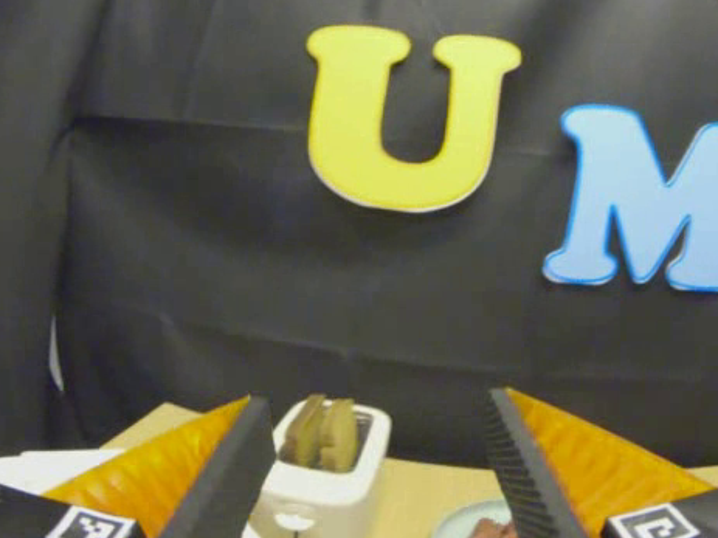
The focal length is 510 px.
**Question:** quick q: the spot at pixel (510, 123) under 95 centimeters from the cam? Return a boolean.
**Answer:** true

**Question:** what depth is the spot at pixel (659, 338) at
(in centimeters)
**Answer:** 71.6

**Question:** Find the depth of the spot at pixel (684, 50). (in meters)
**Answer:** 0.611

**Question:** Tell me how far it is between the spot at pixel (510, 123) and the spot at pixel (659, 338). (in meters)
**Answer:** 0.483

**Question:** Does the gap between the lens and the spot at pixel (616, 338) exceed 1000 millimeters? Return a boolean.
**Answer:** false

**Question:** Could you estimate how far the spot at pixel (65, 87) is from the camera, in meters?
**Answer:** 0.816

